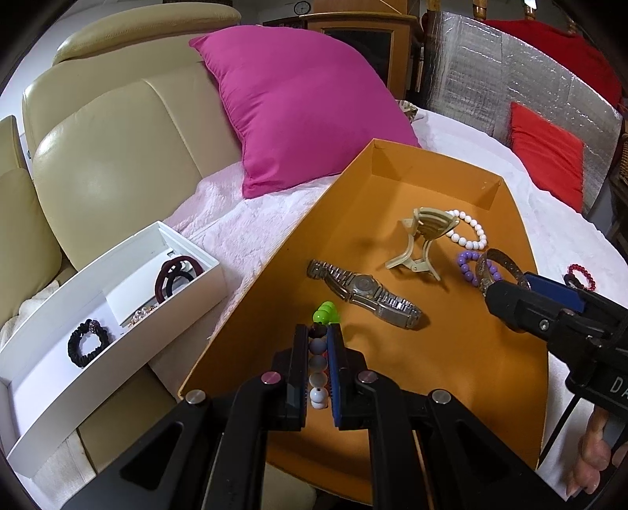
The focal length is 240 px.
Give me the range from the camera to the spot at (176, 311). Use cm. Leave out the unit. 16.5
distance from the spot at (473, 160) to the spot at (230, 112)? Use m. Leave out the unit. 0.554
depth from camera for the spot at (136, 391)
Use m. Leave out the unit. 0.150
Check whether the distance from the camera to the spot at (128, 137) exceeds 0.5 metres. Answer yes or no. No.
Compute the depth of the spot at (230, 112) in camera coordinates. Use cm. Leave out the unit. 27.8
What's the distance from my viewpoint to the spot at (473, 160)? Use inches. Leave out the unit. 18.0
